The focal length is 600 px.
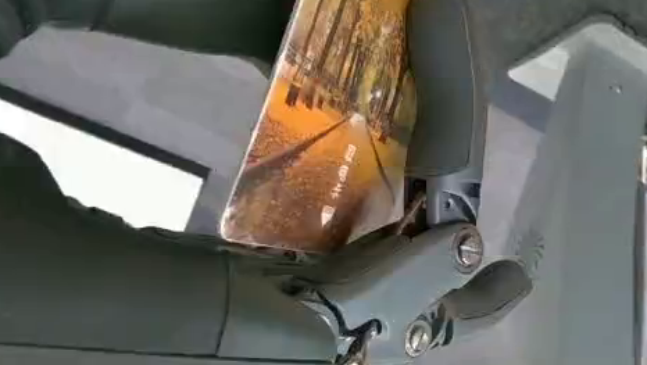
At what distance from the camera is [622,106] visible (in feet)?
4.238

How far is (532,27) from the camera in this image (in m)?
1.310

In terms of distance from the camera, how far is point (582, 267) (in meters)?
1.144

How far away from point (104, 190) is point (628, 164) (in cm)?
213.5

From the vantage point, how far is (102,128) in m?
2.698

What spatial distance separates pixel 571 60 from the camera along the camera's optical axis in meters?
1.350

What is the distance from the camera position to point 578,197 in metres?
1.185

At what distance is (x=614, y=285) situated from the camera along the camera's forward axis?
1167 mm

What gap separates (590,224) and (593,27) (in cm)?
42.7

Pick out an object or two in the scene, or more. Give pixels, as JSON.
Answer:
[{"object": "card", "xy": [350, 54]}]

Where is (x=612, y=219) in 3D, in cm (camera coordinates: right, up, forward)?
(61.1, -8.2, 121.2)

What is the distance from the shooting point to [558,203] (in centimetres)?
119.1

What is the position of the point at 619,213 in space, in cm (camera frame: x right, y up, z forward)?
(63.4, -6.8, 122.4)
